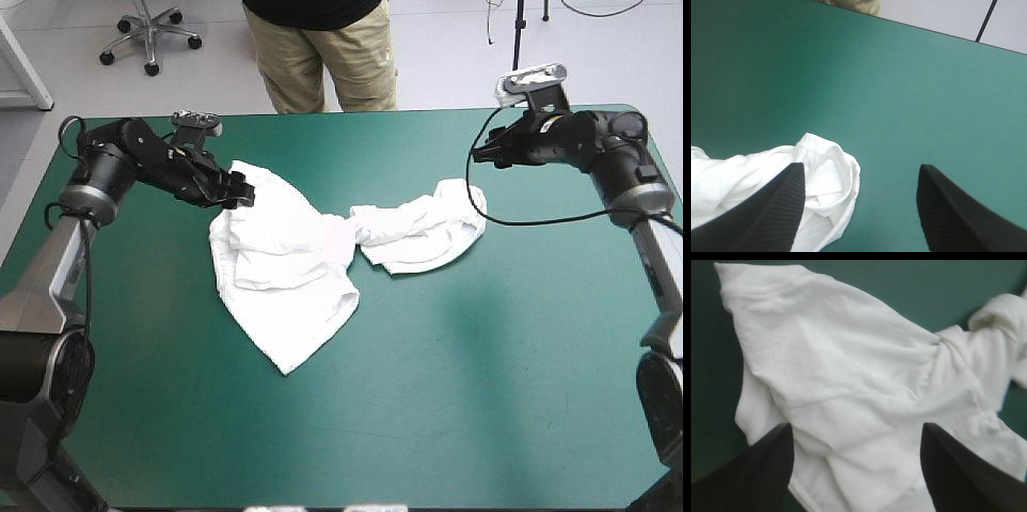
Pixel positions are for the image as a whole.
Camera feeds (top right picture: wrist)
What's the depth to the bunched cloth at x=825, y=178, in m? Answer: 0.301m
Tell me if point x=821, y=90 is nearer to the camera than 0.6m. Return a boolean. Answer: true
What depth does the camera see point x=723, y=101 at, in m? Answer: 0.353m
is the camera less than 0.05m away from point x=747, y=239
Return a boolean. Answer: false
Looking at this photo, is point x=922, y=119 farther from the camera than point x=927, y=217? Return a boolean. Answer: true
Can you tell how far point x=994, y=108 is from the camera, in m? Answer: 0.365m
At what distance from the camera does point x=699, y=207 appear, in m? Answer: 0.273m
